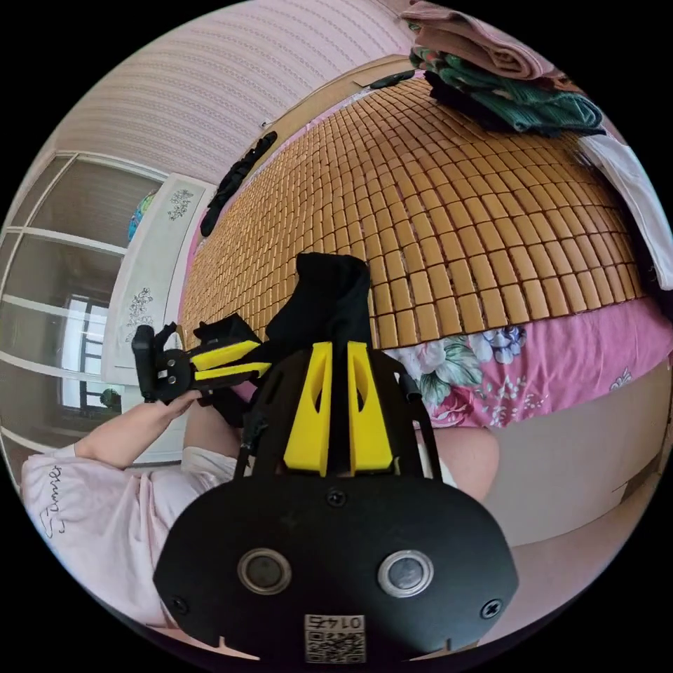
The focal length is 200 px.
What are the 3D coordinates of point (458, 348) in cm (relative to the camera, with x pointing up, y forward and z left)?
(-0.5, 18.7, -13.0)

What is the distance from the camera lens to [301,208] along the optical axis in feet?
1.29

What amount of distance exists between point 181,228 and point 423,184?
1883 millimetres

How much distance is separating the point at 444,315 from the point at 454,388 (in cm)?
7.9

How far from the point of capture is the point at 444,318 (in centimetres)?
19.4

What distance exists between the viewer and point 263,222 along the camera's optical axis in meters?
0.50

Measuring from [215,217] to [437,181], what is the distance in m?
1.28

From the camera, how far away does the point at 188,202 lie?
3.947ft

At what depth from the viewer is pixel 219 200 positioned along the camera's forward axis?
2.877 feet

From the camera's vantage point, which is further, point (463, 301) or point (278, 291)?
point (278, 291)

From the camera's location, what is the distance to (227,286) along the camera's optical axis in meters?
0.58

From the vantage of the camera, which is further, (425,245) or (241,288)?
(241,288)

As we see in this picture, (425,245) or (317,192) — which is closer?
(425,245)

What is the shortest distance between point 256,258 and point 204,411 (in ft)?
1.80

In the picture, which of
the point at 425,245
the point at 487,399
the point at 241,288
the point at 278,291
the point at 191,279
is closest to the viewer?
the point at 487,399

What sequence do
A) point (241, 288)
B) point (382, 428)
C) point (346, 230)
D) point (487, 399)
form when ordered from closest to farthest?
point (382, 428)
point (487, 399)
point (346, 230)
point (241, 288)

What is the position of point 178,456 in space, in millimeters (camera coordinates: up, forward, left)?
(-837, 1031, 1188)

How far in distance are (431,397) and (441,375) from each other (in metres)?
0.03

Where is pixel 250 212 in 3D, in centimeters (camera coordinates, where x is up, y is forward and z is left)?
(48.0, 58.6, 31.9)

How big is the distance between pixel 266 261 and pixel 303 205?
0.537 ft

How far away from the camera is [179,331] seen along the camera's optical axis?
839mm

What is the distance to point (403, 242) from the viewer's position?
23.1 centimetres

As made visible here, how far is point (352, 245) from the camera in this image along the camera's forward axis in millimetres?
281
